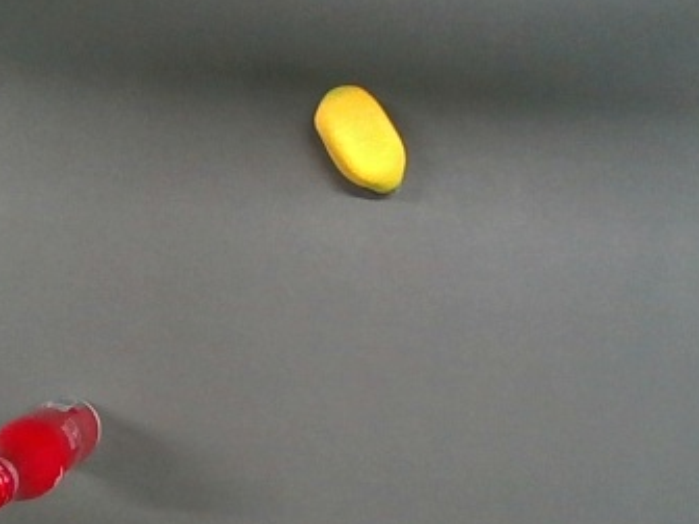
Checking: how far is the spot at pixel column 645, row 5 from the spot at pixel column 467, row 165 in millimeters? Number only. 179
Checking: how far is the spot at pixel column 645, row 5 from my camera right now in millimeters? Number only. 659
Where along the depth axis is the spot at pixel column 213, row 11, counting from the camera in millimeters? Number only. 627
distance camera the spot at pixel column 593, row 190
(in millimeters) Number only. 655
What's the z-distance of the spot at pixel column 338, row 500 from the camera in millimeters? Number only. 641
Depth to the spot at pixel column 496, row 371, please. (in millimeters) Number only. 649
How far does the camera sit from the spot at pixel column 46, row 148 in millimeters? Number only. 616
I need the actual distance from the spot at pixel column 46, row 148 to the spot at pixel column 593, row 190, not the on-screen one. (in millimeters) Number only. 419
